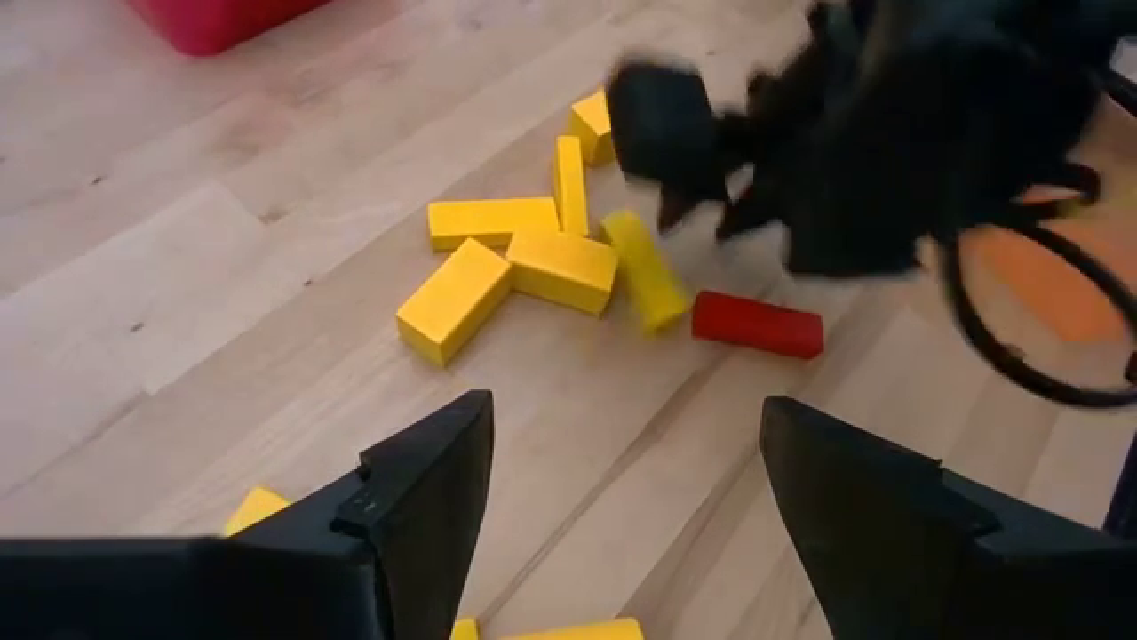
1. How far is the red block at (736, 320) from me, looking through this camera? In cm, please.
About 33.3 centimeters from the camera.
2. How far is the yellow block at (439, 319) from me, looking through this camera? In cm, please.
About 29.1 centimeters from the camera.
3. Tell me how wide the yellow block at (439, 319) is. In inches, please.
Something like 1.4 inches.
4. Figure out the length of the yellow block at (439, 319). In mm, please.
Around 66 millimeters, longest side.
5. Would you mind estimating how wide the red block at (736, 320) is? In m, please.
Maybe 0.026 meters.
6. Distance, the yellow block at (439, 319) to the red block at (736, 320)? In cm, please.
Around 16.7 centimeters, point to point.
